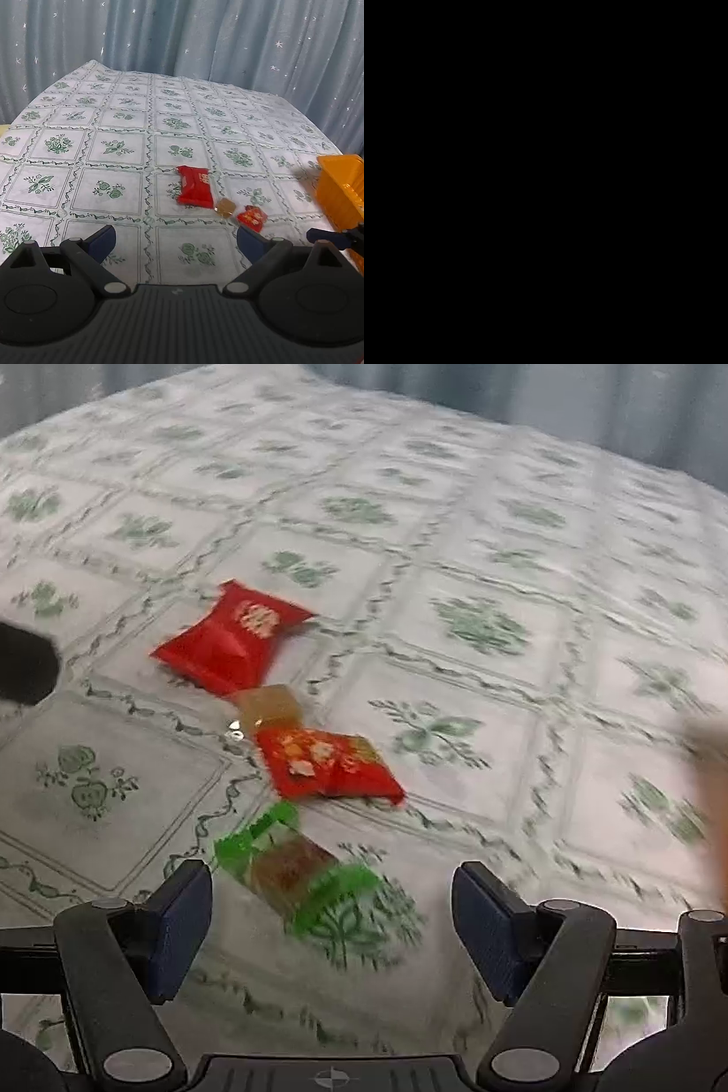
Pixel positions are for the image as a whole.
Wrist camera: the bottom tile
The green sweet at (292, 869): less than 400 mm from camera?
yes
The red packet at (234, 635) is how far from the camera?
about 26.7 cm
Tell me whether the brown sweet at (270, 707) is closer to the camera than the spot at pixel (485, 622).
yes
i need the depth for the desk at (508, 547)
about 40.0 cm
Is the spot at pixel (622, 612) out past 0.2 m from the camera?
yes
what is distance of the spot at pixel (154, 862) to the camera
about 20.0 cm
